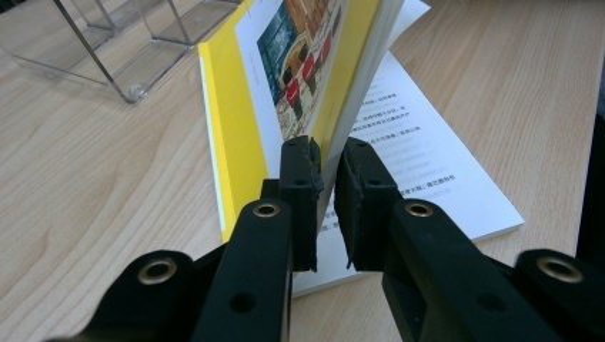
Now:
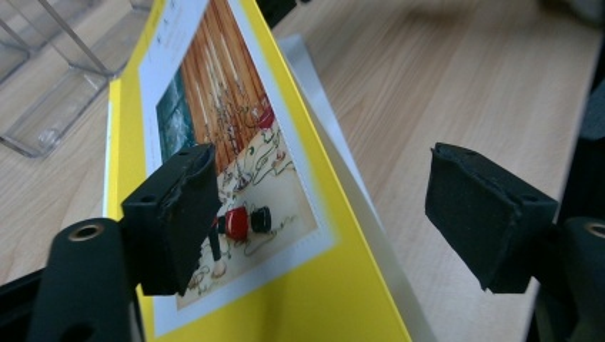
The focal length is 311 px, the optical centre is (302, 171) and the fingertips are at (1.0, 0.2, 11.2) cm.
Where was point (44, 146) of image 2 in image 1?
[134, 96]
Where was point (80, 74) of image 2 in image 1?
[161, 46]
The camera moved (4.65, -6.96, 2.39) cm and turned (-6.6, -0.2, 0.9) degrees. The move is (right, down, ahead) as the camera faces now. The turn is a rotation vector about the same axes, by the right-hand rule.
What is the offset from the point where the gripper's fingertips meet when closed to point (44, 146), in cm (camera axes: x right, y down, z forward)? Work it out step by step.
In image 1: (134, 96)
Lens distortion: small
With the camera's turn undone = (134, 96) rotated by (6.6, 0.2, -0.9) degrees = (128, 60)
Shift in y = 60 - 146 = -86 px
Pixels from centre = 60 - 171 = -111 px
Depth = (focal length * move down - pixels from centre * move ahead) / shift = (311 * (-6.96) - (-111) * 2.39) / (-86) = (-2164.56 - (-265.29)) / (-86) = -1899.27 / (-86) = 22.1 cm
Right of the camera ~ -18.6 cm
Down from the camera ~ -1.8 cm
Offset = (right, down, depth) - fingertips = (-18.6, -1.8, 22.1) - (1.0, 0.2, 11.2) = (-19.6, -2.0, 10.9) cm
Between the fingers? no
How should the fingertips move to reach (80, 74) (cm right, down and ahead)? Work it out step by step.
In image 1: (161, 46)
Lens distortion: small
With the camera's turn undone = (161, 46) rotated by (6.6, 0.2, -0.9) degrees = (152, 5)
Shift in x = 152 - 80 = 72 px
Pixels from centre = 152 - 302 = -150 px
Depth = (focal length * move right - pixels from centre * move ahead) / shift = (311 * 4.65 - (-150) * 2.39) / 72 = (1446.15 - (-358.5)) / 72 = 1804.65 / 72 = 25.1 cm
Right of the camera ~ -18.2 cm
Down from the camera ~ -7.9 cm
Offset = (right, down, depth) - fingertips = (-18.2, -7.9, 25.1) - (1.0, 0.2, 11.2) = (-19.2, -8.1, 13.9) cm
Between the fingers? no
